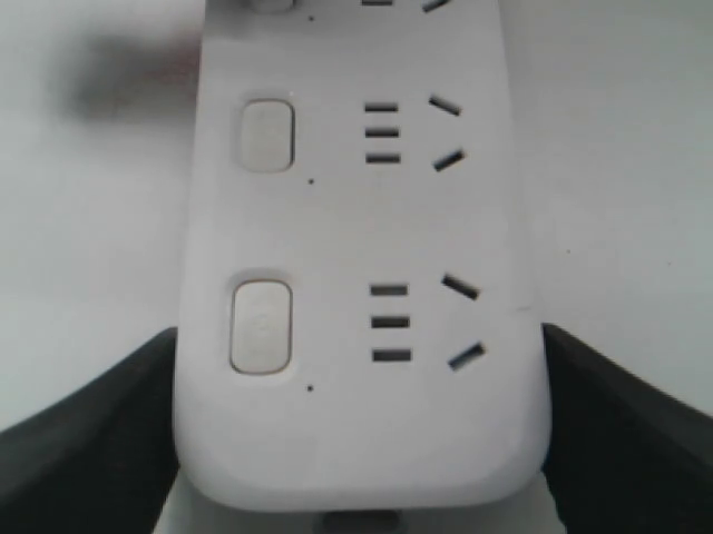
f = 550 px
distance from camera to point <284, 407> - 9.5 cm
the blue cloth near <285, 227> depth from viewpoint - blue cloth not visible
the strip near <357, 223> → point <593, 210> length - 7.2 cm
